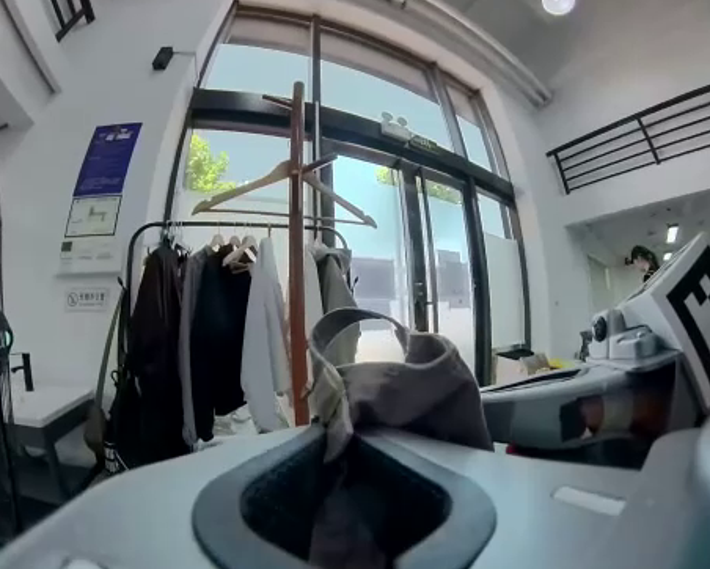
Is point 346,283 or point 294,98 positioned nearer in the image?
point 294,98

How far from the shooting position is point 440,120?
235.8 cm

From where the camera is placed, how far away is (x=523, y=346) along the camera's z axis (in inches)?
96.76

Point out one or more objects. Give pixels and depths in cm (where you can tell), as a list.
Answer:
- coat rack (297, 242): 46.1 cm
- empty hanger (280, 189)

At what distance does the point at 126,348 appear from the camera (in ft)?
2.243

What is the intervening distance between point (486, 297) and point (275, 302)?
2002 mm

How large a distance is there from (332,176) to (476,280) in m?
1.576

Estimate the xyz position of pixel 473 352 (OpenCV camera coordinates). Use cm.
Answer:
(110.4, 60.8, 202.6)

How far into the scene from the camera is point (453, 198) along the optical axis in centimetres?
218.8

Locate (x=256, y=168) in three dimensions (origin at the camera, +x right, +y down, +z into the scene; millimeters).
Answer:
(-623, -768, 1414)

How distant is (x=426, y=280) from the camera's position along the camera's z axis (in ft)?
5.950

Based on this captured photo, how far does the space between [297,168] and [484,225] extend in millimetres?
2430

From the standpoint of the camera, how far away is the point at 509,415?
0.338ft

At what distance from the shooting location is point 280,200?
4.800ft

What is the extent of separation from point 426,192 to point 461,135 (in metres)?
1.092

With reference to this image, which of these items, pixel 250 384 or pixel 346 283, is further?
pixel 346 283

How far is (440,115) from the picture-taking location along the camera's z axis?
2.387 metres

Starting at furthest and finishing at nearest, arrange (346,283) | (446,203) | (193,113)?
(446,203)
(193,113)
(346,283)
